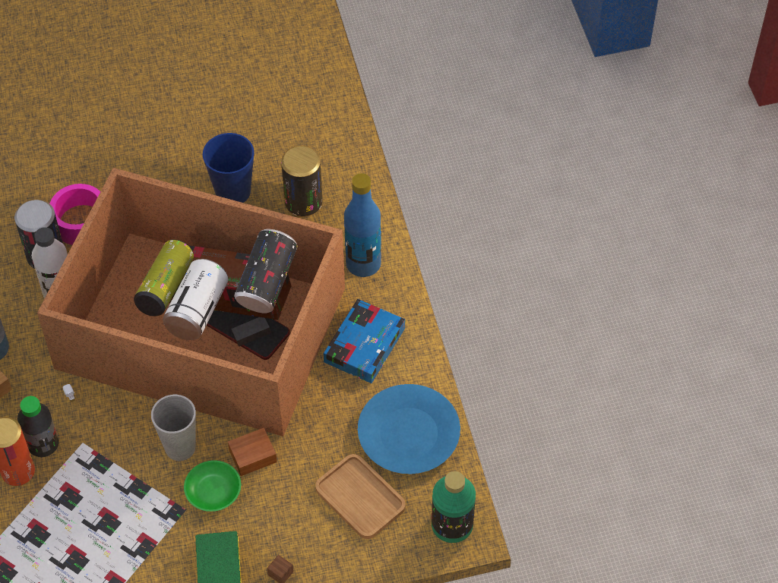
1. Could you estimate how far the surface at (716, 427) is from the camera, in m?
3.99m
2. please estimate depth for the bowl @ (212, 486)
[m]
2.84m
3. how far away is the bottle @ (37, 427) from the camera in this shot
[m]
2.80m
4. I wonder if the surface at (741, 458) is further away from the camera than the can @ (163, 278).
yes
